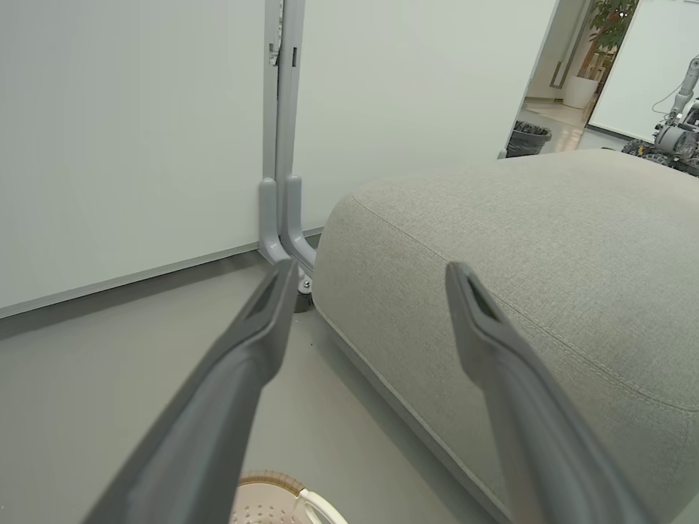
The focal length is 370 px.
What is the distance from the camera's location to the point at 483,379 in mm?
80

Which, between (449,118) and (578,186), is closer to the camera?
(578,186)

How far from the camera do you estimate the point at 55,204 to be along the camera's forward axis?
0.582 meters

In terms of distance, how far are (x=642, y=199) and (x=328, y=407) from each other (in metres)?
0.686

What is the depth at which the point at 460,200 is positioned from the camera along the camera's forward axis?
1.759 feet

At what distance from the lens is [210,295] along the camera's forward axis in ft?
2.664

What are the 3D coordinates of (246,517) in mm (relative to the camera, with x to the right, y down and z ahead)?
(-114, 283, 408)

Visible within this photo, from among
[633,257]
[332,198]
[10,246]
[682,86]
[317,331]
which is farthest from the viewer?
[682,86]

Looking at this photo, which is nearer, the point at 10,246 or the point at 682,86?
the point at 10,246

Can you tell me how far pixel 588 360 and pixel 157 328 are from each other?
0.707 m

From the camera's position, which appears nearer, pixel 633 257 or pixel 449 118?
pixel 633 257

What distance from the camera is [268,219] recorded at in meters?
0.845

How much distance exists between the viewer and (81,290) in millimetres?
674

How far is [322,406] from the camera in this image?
630 mm

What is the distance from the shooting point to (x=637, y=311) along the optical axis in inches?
14.52

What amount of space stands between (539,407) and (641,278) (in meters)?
0.470

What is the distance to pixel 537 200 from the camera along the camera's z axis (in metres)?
0.557

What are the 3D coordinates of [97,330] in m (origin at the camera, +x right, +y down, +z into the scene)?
(-0.472, 0.128, 0.693)

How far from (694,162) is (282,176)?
2597mm

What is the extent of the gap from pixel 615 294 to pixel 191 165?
2.272 feet

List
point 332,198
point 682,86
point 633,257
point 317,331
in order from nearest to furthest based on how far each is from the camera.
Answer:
1. point 633,257
2. point 317,331
3. point 332,198
4. point 682,86

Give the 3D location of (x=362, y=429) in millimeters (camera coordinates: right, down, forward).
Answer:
(21, 274, 605)

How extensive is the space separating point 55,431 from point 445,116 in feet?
3.733
